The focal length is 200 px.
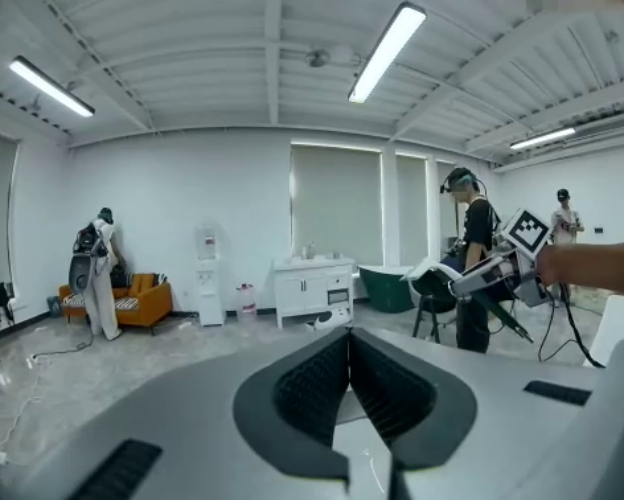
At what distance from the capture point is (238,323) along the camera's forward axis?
283.4 cm

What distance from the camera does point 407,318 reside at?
2.525m

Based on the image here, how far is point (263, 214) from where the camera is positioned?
3014mm

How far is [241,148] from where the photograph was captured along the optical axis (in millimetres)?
2863

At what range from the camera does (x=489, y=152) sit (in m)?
3.215

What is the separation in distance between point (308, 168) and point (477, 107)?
290.1cm

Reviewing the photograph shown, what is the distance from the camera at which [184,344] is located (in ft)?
7.250

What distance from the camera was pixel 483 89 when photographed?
4.857 feet

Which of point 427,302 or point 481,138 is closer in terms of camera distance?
point 427,302

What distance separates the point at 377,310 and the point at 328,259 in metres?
1.106

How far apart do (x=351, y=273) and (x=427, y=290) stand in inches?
45.47

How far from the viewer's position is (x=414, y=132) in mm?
2895

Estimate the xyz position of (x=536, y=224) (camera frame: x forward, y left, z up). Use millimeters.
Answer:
(185, -337, 31)

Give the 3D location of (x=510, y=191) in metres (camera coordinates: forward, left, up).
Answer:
(3.360, -4.993, 1.420)

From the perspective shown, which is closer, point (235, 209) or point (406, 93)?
point (406, 93)

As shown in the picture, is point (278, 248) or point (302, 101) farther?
point (278, 248)

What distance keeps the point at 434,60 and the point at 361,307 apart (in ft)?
11.446

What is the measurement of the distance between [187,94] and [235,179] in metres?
1.365

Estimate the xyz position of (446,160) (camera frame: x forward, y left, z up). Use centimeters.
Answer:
(335.6, -281.3, 190.2)

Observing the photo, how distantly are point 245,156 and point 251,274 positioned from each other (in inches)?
70.39

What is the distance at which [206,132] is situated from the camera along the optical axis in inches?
108.37
